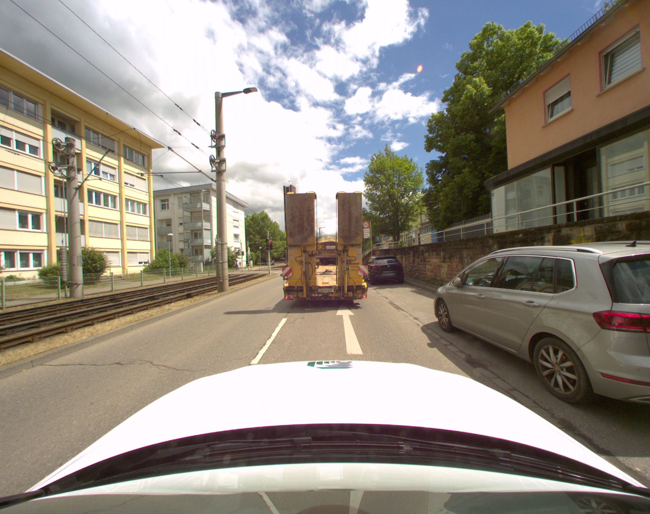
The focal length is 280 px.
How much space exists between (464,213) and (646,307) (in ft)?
51.4

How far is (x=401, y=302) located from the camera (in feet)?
29.3

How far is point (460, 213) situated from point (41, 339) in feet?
59.7

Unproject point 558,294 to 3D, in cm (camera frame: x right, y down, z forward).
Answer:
(245, 39, 288)

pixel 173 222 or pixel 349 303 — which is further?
pixel 173 222

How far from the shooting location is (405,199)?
25462mm

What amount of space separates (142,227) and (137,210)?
5.90 ft

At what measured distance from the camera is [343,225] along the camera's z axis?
27.1 ft

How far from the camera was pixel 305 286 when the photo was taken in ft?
27.0

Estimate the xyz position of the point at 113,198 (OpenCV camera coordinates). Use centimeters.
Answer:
(-2017, -551, 2628)

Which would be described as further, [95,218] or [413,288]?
[95,218]

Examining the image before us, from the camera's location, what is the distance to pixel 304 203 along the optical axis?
8.19m

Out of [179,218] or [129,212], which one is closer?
[129,212]

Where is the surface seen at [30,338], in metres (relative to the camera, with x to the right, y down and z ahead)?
(-6.55, 1.79, 6.16)

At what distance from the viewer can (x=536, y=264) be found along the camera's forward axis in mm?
3284

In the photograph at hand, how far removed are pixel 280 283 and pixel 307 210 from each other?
29.8 feet

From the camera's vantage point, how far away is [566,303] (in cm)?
273

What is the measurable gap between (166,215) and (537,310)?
54262 millimetres

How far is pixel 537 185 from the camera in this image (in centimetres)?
1036

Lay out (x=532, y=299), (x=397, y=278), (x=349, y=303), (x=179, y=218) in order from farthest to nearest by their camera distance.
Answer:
(x=179, y=218), (x=397, y=278), (x=349, y=303), (x=532, y=299)

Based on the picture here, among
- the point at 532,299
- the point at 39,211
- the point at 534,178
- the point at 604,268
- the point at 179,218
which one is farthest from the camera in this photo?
the point at 179,218

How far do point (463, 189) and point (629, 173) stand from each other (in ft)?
25.3

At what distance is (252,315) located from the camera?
750 cm
